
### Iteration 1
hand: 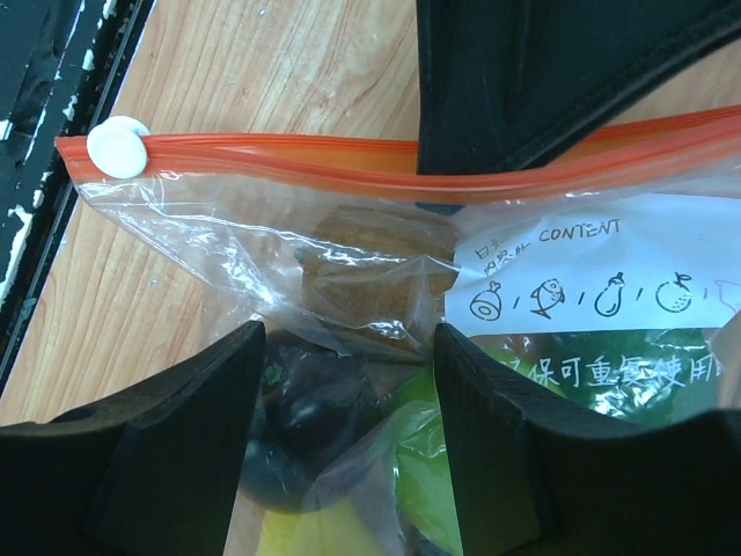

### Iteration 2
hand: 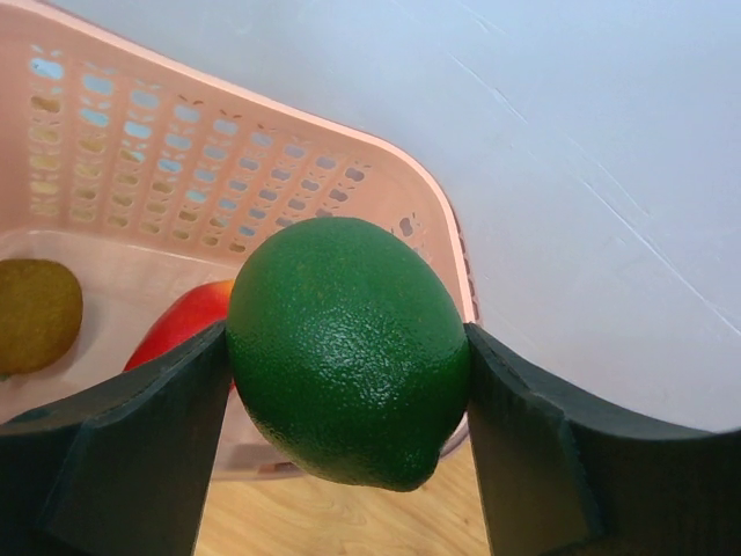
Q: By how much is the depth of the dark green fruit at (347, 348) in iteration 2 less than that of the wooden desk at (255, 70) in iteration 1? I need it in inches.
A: 2.9 inches
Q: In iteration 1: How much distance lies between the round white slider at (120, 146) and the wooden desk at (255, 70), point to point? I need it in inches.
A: around 3.0 inches
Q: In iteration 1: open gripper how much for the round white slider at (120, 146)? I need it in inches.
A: around 0.6 inches
